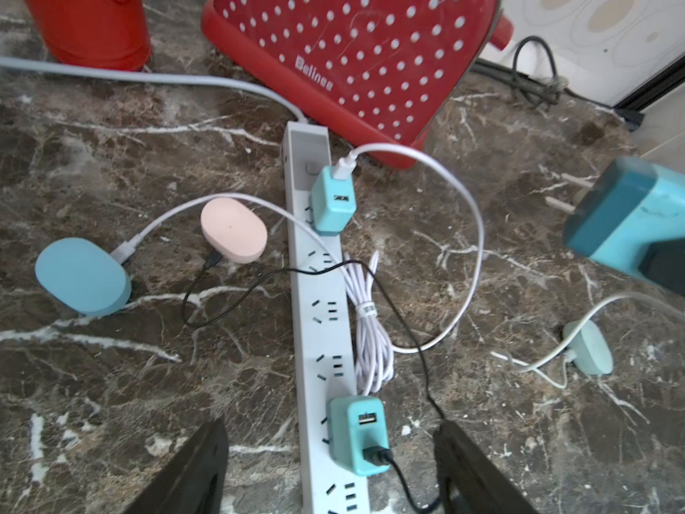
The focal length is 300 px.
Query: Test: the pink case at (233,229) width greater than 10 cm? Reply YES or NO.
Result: NO.
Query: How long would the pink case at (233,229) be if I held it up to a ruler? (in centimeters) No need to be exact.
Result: 6
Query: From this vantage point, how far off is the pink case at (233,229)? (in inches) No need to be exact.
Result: 10
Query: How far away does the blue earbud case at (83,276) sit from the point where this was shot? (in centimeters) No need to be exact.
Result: 21
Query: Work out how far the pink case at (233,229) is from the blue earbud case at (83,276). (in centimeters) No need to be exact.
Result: 11
